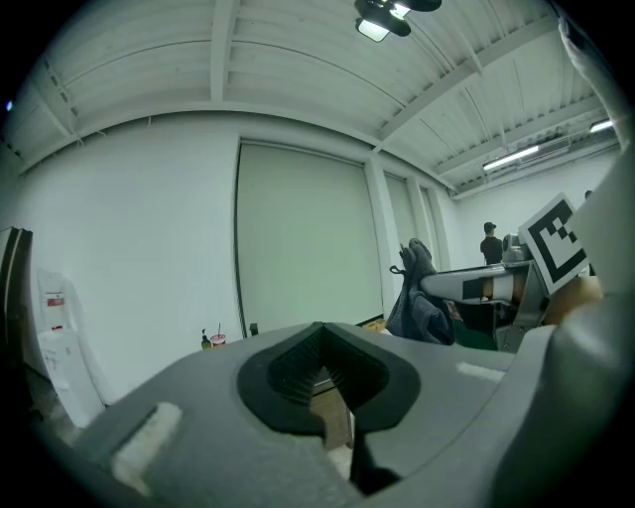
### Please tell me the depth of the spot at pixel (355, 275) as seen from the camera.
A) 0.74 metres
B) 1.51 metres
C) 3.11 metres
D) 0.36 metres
B

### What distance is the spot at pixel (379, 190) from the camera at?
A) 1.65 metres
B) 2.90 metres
A

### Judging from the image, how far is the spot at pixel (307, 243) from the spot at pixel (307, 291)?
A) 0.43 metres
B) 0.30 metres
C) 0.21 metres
A

